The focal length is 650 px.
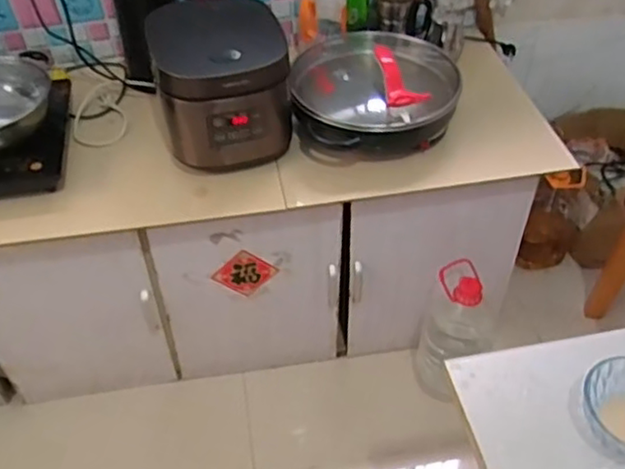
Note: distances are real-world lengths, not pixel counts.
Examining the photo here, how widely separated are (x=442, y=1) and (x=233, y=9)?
64.5cm

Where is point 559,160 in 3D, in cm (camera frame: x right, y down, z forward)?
(52.9, -15.9, 138.5)

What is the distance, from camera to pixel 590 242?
2033 mm

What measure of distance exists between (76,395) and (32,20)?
3.172 feet

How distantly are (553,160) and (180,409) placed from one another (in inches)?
43.95

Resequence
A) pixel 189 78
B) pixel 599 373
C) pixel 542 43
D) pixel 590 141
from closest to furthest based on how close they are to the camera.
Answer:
pixel 599 373 → pixel 189 78 → pixel 542 43 → pixel 590 141

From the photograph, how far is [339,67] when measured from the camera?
1.55 metres

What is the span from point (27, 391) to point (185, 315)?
1.629 feet

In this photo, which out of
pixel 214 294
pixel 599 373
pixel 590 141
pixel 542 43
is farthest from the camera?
pixel 590 141

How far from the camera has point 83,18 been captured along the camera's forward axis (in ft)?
5.32

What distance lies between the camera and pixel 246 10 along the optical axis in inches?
52.67

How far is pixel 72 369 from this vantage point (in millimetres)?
1685

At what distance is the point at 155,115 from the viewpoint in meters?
1.51

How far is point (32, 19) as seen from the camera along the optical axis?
1603 millimetres

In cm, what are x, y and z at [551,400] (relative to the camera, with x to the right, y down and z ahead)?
(29.2, 20.3, 79.2)

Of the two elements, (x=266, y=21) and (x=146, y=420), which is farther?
(x=146, y=420)

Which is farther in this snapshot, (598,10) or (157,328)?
(598,10)

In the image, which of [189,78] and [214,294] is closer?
[189,78]

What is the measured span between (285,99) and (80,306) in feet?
2.32

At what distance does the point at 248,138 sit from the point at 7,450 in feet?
3.49

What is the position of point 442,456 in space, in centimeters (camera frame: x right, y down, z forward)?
(31.3, 53.6, 156.7)

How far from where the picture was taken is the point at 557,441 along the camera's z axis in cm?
75.6

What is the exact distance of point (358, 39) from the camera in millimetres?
1601
